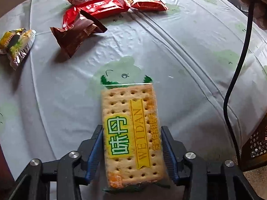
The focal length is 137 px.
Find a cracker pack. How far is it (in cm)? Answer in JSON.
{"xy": [131, 133], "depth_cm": 10.6}
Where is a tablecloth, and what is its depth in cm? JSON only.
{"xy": [188, 62], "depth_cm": 16.5}
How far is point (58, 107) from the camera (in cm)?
13.3
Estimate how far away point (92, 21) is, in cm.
16.4
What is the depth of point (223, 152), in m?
0.119
